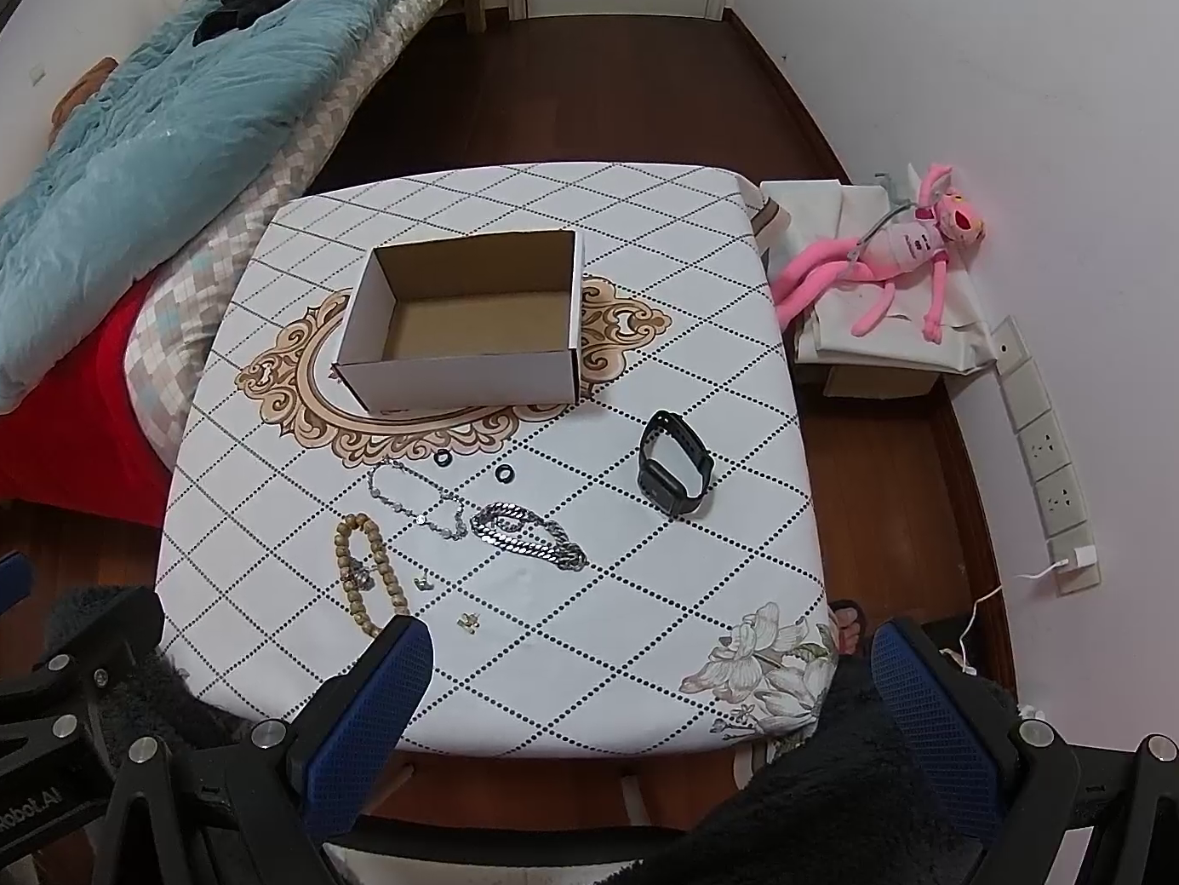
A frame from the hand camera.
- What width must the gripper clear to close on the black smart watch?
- 6.4 cm
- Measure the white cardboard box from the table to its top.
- 6.8 cm
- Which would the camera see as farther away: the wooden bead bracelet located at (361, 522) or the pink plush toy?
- the pink plush toy
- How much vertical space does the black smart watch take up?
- 3.3 cm
